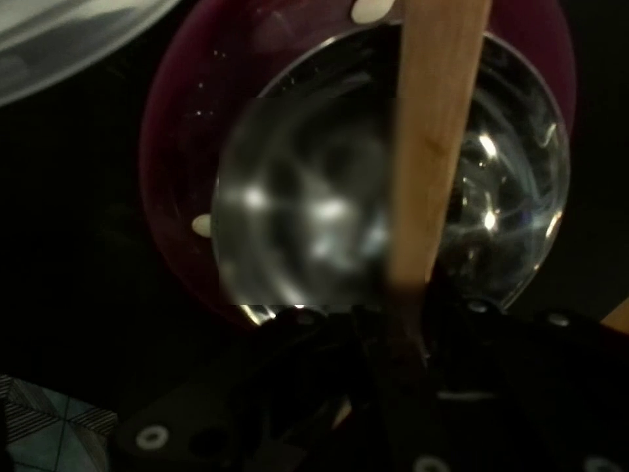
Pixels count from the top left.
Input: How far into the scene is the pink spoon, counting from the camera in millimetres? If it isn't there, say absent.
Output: absent
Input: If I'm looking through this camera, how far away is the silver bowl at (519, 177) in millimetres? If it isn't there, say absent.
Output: 160 millimeters
